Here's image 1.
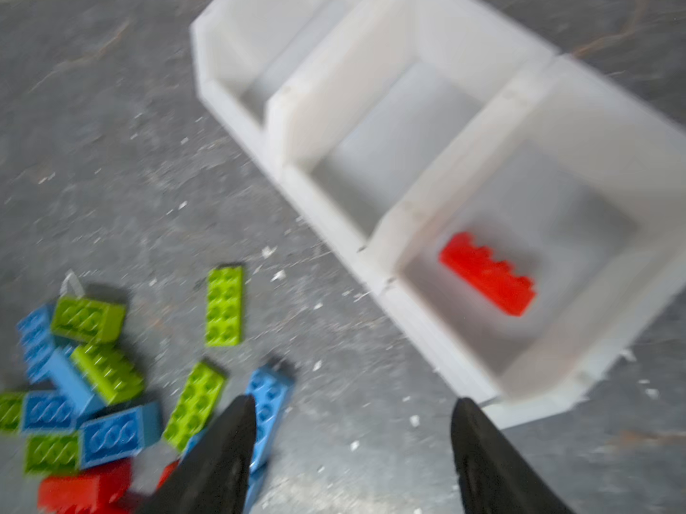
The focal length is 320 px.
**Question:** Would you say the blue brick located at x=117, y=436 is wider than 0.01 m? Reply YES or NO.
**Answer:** YES

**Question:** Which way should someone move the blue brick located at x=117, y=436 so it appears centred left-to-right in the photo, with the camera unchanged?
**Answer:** right

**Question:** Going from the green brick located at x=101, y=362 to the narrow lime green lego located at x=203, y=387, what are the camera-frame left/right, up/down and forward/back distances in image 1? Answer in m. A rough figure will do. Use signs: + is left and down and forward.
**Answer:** -0.10, 0.01, -0.02

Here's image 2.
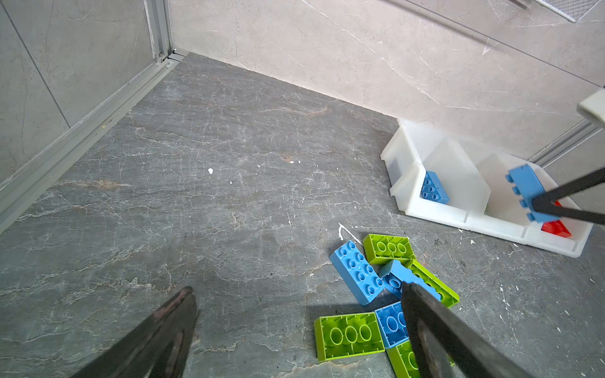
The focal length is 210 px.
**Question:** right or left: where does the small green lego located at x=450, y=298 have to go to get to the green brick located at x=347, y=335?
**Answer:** left

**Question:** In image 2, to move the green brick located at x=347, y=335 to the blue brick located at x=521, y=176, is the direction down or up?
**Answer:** up

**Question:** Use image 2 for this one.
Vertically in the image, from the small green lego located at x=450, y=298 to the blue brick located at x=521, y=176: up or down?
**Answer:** up

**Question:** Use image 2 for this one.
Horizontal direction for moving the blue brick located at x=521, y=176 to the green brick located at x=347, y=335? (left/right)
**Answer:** left

